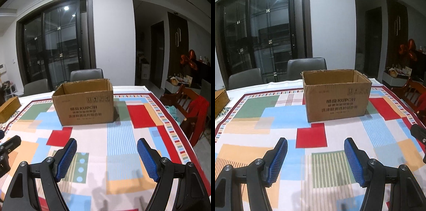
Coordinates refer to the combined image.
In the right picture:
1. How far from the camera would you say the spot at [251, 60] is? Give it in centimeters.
138.9 centimeters
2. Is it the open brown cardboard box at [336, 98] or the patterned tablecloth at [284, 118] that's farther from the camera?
the patterned tablecloth
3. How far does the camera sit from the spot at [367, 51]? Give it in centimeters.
302.9 centimeters
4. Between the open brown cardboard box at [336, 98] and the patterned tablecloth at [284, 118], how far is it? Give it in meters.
0.220 meters
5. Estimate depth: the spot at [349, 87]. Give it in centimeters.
34.7 centimeters
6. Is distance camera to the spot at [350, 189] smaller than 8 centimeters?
no
